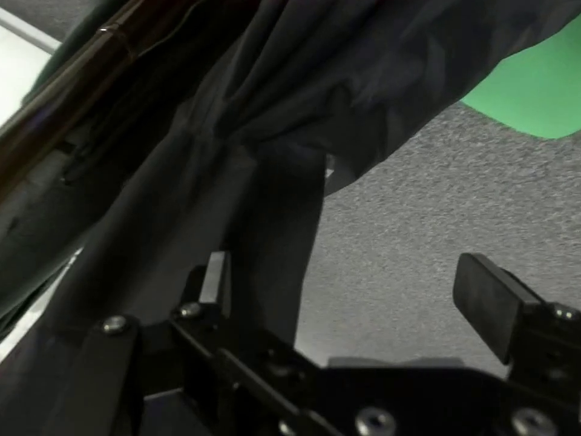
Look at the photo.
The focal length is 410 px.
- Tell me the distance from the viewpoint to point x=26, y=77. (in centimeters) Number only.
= 192.4
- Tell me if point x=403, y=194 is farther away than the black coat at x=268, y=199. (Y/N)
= Y.
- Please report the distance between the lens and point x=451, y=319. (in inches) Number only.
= 101.8
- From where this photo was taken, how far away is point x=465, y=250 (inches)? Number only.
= 82.0
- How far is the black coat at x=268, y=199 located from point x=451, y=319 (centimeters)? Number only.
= 257.9
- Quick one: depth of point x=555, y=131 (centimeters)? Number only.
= 101.4
